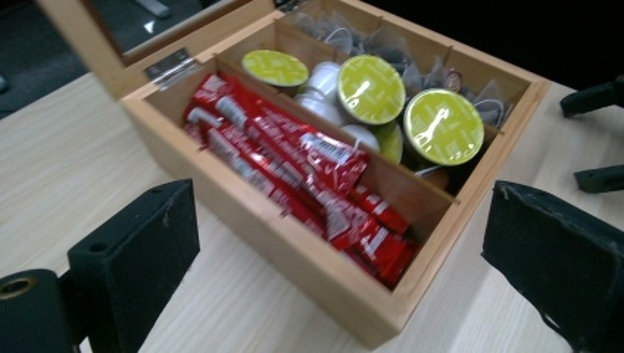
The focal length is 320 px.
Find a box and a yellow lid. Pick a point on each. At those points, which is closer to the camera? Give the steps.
Box: at (237, 27), depth ≈ 27.4 cm
Yellow lid: at (443, 124), depth ≈ 20.7 cm
Compare the depths: 20.7 < 27.4
Answer: yellow lid
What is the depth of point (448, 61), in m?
0.28
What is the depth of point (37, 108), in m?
0.32
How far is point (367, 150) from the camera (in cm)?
20.4
